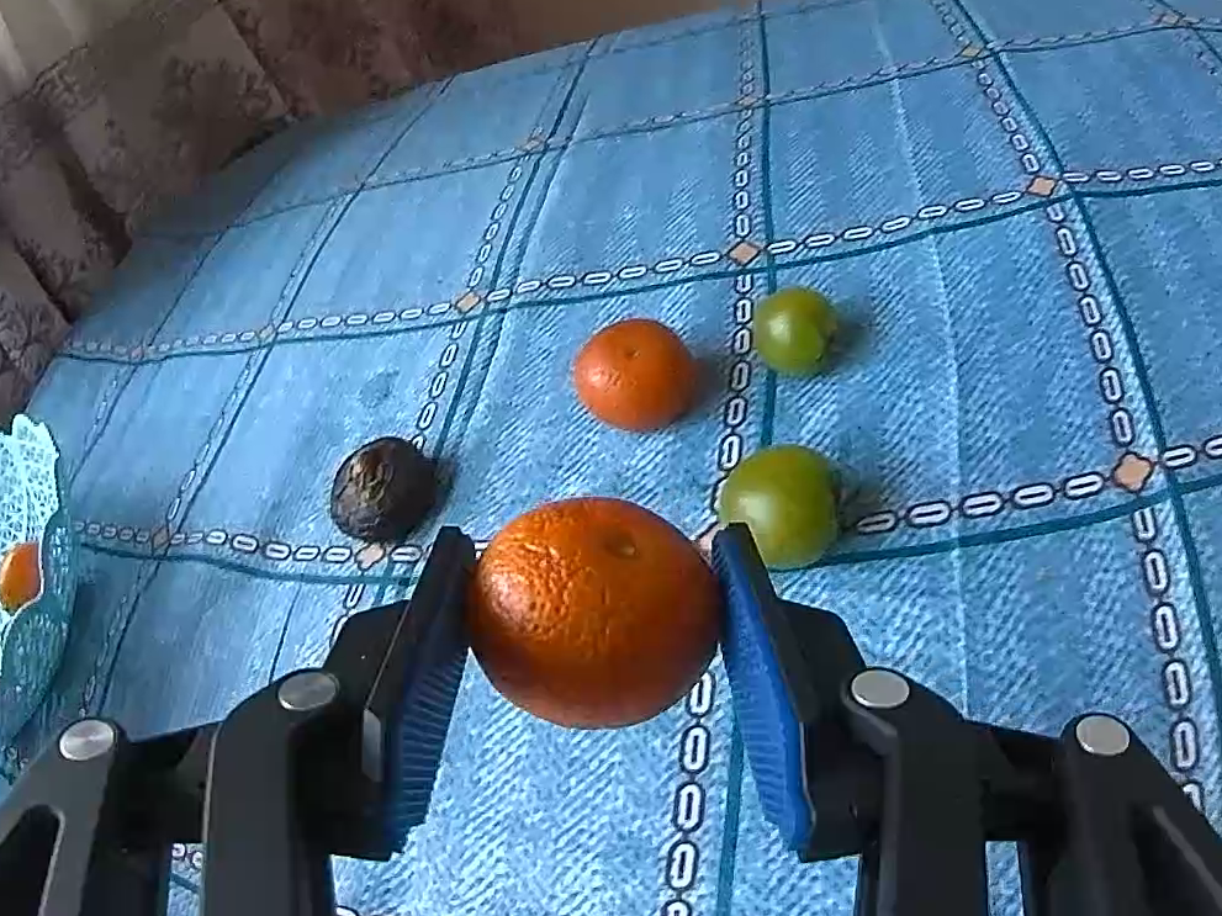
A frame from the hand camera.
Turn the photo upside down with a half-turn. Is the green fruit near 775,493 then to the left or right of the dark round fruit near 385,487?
Left.
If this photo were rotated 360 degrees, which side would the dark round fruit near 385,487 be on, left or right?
Left.
